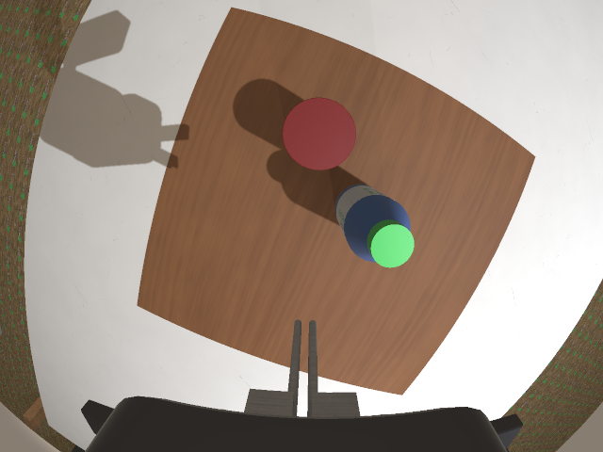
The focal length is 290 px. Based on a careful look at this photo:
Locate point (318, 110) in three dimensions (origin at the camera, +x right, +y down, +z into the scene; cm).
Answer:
(1.3, -8.5, 20.2)

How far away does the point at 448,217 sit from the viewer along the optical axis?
1.013 feet

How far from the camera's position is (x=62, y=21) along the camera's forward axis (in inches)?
37.58

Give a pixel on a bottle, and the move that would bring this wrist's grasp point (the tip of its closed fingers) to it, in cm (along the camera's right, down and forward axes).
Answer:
[374, 225], offset (4.9, -4.7, 7.3)

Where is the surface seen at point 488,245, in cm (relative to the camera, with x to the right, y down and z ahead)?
(23.7, 2.4, 31.7)

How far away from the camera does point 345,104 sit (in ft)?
0.923

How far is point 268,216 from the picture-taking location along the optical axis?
0.312 meters

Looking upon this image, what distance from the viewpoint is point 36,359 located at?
1.313 feet

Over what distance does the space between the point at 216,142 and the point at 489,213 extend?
1.082 ft

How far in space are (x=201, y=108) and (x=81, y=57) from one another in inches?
8.19

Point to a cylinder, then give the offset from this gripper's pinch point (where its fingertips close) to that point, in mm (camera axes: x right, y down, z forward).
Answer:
(318, 134), offset (11, -114, 82)

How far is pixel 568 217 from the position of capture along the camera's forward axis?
0.305 meters

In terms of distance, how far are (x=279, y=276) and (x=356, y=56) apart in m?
0.257

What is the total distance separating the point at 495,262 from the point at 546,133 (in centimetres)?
19.1

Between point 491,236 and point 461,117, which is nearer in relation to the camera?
point 461,117

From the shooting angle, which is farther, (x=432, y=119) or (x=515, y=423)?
(x=432, y=119)

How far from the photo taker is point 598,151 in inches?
10.87

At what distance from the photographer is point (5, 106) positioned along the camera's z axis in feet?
3.495
